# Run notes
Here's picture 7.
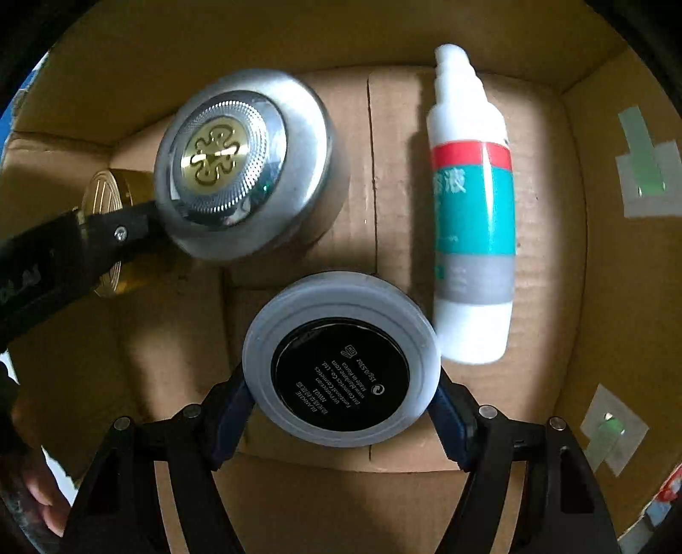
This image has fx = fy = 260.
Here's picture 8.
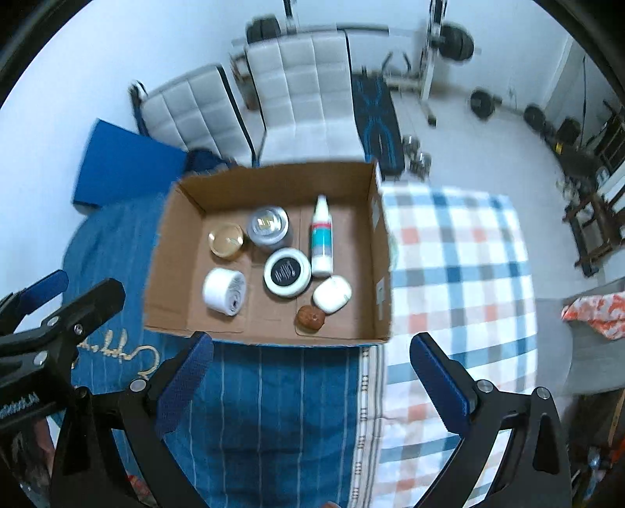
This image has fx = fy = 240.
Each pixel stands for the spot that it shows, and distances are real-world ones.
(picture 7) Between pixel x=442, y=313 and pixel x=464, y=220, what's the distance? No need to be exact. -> Somewhere around 3cm.
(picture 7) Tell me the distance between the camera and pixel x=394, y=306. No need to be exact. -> I'd estimate 8cm.
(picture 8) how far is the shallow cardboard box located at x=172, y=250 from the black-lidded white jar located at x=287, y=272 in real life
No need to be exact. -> It comes to 19cm.
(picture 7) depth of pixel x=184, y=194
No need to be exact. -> About 7cm from the camera.
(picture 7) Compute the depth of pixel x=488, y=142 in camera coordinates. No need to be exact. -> I'd estimate 6cm.
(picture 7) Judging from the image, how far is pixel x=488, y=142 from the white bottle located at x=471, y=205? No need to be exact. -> About 2cm, straight-line.
